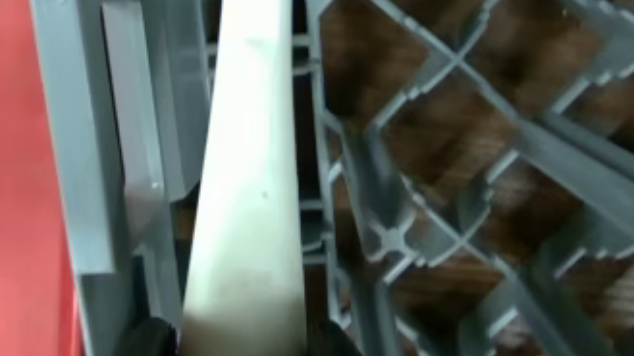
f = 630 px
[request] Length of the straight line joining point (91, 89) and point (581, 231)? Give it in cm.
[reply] 16.6
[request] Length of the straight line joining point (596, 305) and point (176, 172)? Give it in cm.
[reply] 15.8
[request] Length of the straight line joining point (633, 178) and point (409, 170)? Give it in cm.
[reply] 8.7
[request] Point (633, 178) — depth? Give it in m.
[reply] 0.141
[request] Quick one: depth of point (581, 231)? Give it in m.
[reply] 0.215
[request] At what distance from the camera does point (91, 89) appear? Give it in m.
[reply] 0.111
